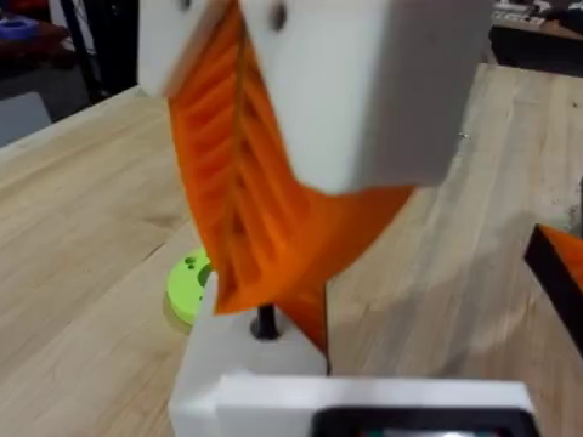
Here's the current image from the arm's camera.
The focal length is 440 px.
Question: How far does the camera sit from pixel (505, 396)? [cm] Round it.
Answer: 9

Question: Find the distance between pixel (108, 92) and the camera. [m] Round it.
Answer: 2.67

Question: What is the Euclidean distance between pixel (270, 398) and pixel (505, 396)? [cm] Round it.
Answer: 6

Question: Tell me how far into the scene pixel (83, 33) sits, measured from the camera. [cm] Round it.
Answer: 259

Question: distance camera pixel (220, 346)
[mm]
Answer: 152

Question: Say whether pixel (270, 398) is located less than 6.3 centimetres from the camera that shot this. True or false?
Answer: False.

